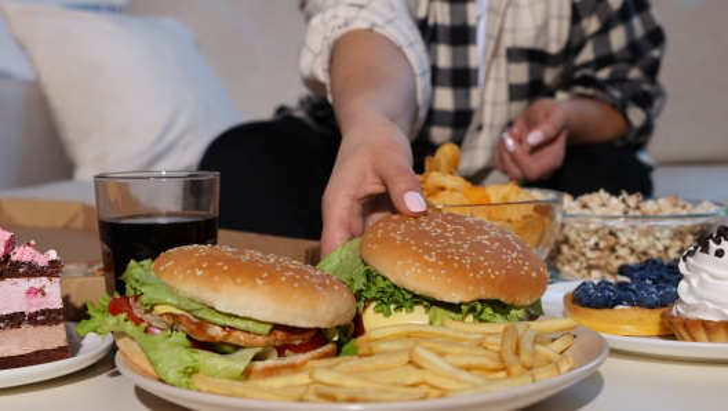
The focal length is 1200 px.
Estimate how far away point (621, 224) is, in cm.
93.0
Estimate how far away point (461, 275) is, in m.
0.669
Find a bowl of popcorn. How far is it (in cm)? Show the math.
Position in the image: (626, 232)
Edge pixels: (552, 247), (727, 211)
Size in the image = √((727 - 552)² + (247 - 211)²) = 179 px
Real size ≈ 14.0 cm
Depth = focal length × real size / size in the image = 1200 × 14.0 / 179 = 93.9 cm
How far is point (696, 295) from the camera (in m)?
0.700
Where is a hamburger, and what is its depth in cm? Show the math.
Position in the image: (222, 315)
Edge pixels: (76, 328), (355, 312)
Size in the image = √((355 - 76)² + (328 - 312)²) = 279 px
Real size ≈ 14.6 cm
Depth = focal length × real size / size in the image = 1200 × 14.6 / 279 = 62.8 cm
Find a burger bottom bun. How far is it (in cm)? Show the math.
Position in the image: (250, 371)
Edge pixels: (117, 346), (330, 357)
Size in the image = √((330 - 117)² + (357 - 346)²) = 213 px
Real size ≈ 11.1 cm
Depth = focal length × real size / size in the image = 1200 × 11.1 / 213 = 62.5 cm
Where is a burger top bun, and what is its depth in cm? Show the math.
Position in the image: (257, 286)
Edge pixels: (153, 262), (355, 308)
Size in the image = √((355 - 153)² + (308 - 262)²) = 207 px
Real size ≈ 10.8 cm
Depth = focal length × real size / size in the image = 1200 × 10.8 / 207 = 62.6 cm
